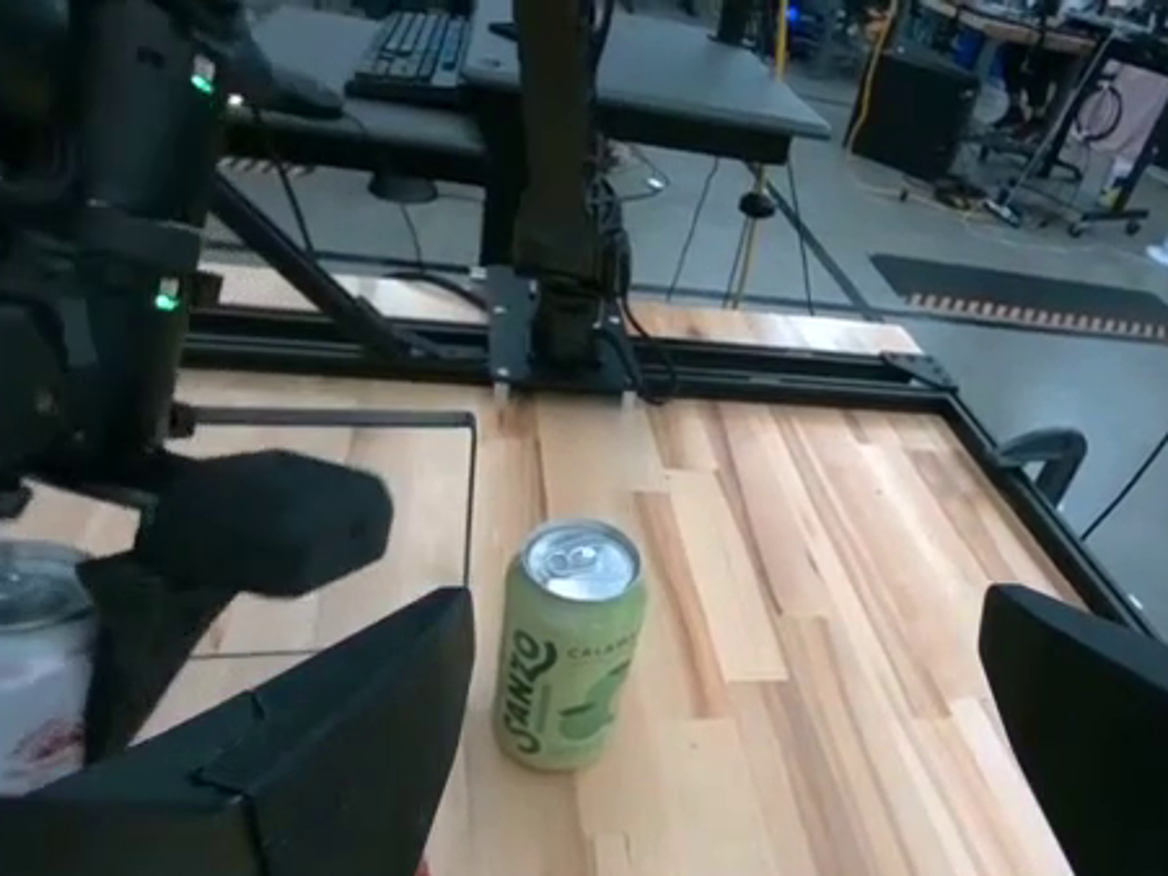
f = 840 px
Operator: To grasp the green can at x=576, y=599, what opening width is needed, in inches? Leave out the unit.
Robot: 2.3
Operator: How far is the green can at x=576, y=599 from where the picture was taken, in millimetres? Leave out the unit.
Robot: 357
